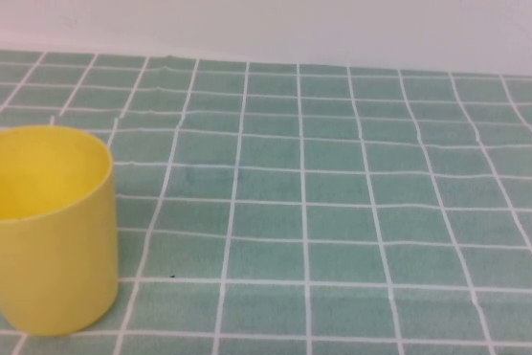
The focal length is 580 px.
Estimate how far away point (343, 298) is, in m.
0.335
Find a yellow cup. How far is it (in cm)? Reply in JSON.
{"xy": [58, 220], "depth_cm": 24.5}
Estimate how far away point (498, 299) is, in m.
0.343
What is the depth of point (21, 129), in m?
0.287
